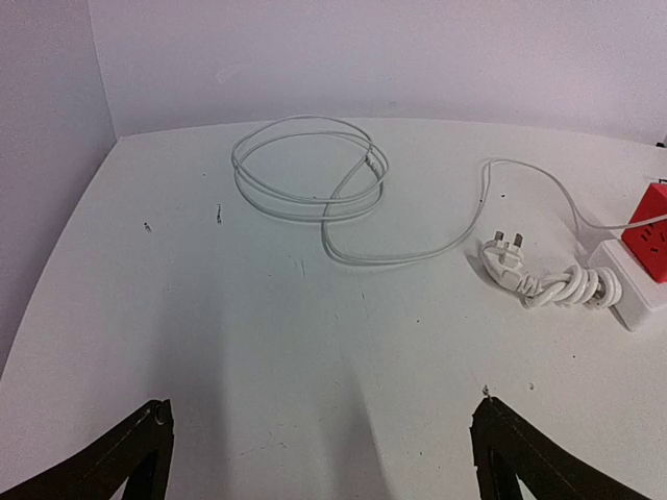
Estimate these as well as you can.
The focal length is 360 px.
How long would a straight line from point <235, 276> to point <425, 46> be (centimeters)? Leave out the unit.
38
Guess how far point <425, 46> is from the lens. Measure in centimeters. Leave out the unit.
40
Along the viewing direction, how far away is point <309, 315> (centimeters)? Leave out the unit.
22
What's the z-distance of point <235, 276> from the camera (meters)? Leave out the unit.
0.24
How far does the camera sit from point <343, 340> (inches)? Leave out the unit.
8
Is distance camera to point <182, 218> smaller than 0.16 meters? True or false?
false
